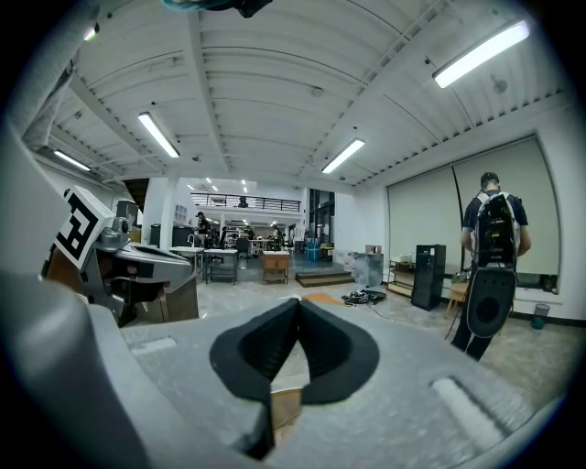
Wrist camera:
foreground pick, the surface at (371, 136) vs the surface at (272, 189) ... the surface at (371, 136)
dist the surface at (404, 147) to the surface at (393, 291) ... 3.07 metres
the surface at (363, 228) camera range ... 4.01 metres
